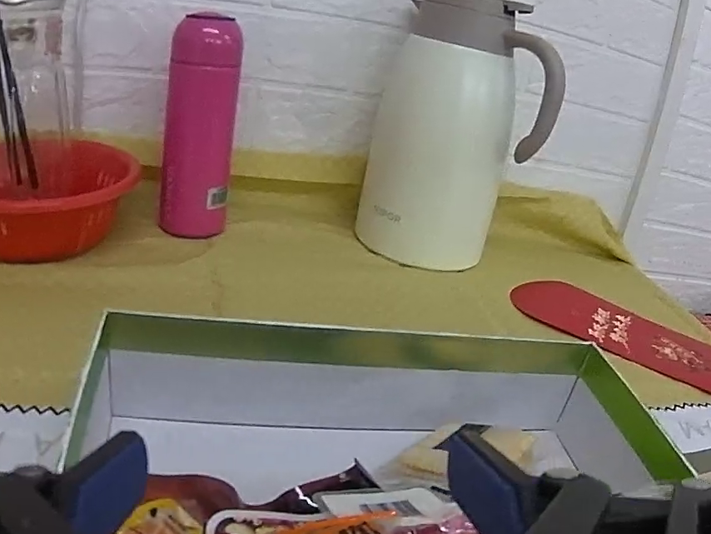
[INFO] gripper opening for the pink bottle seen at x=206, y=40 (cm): 6.1
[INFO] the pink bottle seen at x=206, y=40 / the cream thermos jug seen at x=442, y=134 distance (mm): 220
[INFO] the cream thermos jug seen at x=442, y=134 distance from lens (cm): 53.0
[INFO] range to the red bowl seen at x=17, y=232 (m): 0.439
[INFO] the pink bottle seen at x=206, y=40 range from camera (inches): 19.0
